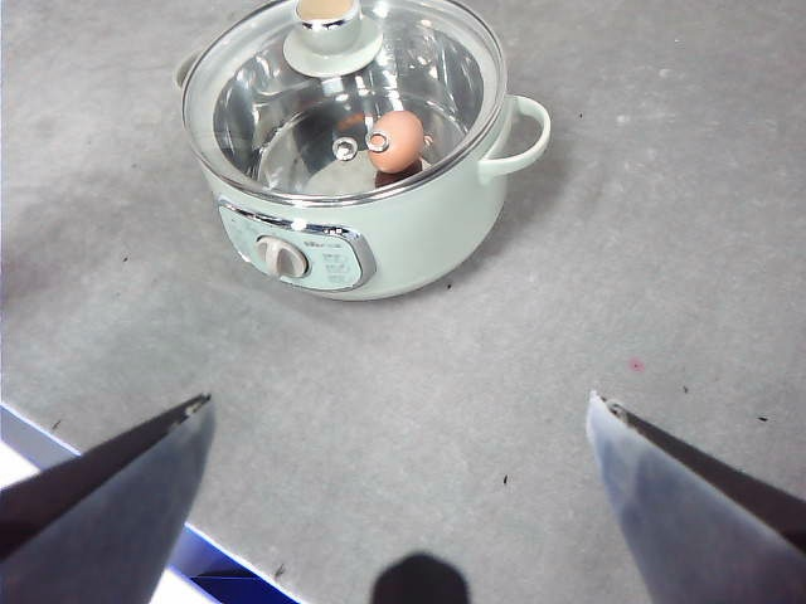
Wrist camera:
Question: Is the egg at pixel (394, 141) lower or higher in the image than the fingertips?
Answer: In the image, the egg at pixel (394, 141) appears higher than the fingertips.

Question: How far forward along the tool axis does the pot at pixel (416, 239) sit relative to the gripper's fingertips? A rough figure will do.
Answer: About 11 in.

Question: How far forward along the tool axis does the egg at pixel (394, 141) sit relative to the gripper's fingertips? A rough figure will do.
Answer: About 13 in.

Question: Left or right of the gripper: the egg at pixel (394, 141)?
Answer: The egg at pixel (394, 141)? left.

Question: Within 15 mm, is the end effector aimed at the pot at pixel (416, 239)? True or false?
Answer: false

